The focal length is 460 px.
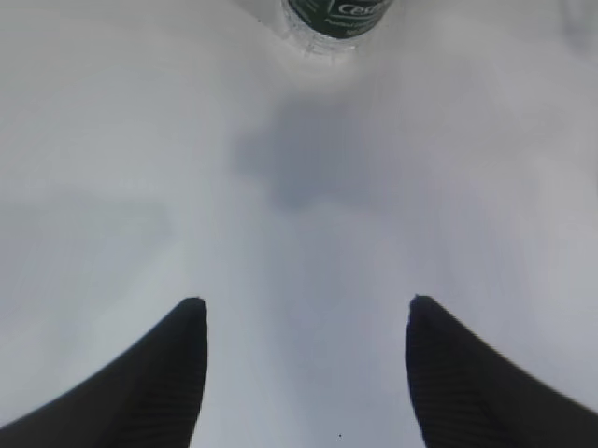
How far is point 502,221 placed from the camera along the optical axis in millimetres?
263

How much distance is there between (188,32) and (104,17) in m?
0.041

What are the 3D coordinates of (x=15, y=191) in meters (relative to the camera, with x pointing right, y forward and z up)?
(-0.133, 0.218, 0.008)

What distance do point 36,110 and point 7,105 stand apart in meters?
0.013

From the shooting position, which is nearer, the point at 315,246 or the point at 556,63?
the point at 315,246

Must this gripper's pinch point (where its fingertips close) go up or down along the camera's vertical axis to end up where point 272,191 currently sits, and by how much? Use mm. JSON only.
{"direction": "up", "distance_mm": 41}

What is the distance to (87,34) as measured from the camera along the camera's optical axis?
8.96 inches

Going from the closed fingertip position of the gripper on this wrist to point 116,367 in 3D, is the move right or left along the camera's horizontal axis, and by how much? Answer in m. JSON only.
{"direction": "left", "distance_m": 0.036}

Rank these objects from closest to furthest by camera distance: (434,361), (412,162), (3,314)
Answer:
(434,361) → (3,314) → (412,162)

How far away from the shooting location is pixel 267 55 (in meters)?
0.243

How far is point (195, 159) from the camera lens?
0.767 feet

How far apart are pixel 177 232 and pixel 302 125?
0.085m

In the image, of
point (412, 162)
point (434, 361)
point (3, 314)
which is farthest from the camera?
point (412, 162)

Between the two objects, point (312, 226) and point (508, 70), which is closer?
point (312, 226)

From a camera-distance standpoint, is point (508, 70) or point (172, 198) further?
point (508, 70)

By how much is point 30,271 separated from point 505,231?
0.248 metres

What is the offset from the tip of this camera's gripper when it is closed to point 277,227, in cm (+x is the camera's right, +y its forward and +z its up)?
(-1.4, 11.9, 2.2)

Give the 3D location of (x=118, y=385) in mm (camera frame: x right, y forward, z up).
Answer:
(-31, 78, -30)

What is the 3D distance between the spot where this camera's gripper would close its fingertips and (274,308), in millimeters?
119

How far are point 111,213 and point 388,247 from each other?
14.3cm

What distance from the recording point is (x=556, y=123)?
27.2cm

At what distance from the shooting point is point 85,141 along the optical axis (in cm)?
22.5

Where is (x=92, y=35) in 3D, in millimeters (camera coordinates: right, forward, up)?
(-101, 228, 85)

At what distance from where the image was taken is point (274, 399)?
235 mm

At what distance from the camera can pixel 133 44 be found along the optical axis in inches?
9.10

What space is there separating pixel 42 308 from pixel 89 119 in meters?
0.093

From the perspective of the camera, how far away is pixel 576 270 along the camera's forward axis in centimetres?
27.0
